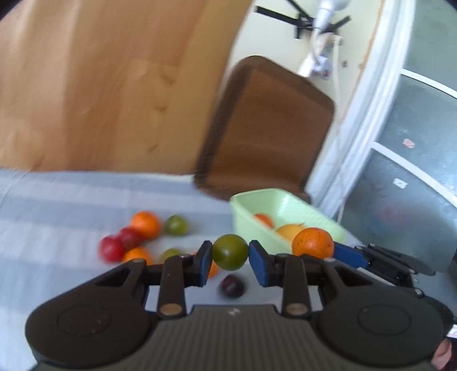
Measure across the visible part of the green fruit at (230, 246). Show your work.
Physical span ≈ 2.5 cm
Endpoints: (230, 234), (230, 270)
Span in the image = 270 − 234 = 36 px
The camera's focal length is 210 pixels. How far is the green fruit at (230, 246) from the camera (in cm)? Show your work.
Distance = focal length × physical span / span in the image = 210 × 2.5 / 36 = 14.6 cm
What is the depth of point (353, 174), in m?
0.592
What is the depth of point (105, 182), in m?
0.332
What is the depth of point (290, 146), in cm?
54.0
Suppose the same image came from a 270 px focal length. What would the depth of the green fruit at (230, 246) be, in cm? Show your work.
Distance = focal length × physical span / span in the image = 270 × 2.5 / 36 = 18.8 cm
